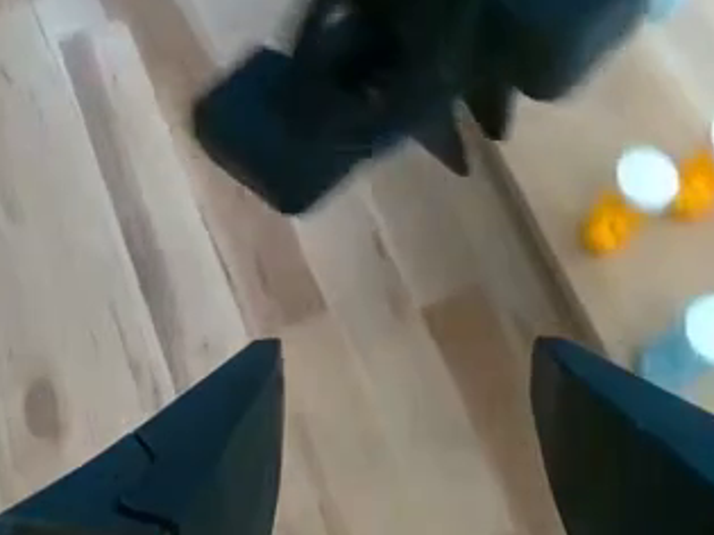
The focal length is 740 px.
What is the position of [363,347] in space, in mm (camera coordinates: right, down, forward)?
(3, 42, 389)

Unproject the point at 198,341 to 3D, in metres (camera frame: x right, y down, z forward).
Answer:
(-0.083, 0.038, 0.387)

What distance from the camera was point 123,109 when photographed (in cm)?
43.6

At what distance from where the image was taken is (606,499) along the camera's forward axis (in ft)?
0.273

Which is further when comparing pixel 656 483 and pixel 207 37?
pixel 207 37

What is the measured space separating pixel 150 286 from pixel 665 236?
26.8cm

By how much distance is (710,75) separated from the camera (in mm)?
402

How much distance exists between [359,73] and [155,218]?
0.208 meters

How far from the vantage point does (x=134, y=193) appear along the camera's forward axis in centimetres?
41.7

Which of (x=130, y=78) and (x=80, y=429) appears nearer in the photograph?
(x=80, y=429)

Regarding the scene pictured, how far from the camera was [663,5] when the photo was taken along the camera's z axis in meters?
0.410

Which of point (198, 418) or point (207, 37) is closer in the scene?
point (198, 418)

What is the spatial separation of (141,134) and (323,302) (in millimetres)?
150

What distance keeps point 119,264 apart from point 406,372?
0.167 meters

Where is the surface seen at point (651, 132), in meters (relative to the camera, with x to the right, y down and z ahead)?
(0.156, -0.072, 0.389)

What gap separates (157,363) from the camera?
15.04 inches

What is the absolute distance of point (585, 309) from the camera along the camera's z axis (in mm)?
351

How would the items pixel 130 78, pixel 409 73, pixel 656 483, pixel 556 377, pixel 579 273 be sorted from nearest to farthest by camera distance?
pixel 656 483 → pixel 556 377 → pixel 409 73 → pixel 579 273 → pixel 130 78

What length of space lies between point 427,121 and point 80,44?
11.93 inches

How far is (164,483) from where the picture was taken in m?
0.064

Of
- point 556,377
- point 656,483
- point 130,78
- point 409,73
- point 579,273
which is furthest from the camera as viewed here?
point 130,78

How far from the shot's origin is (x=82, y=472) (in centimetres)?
6.6
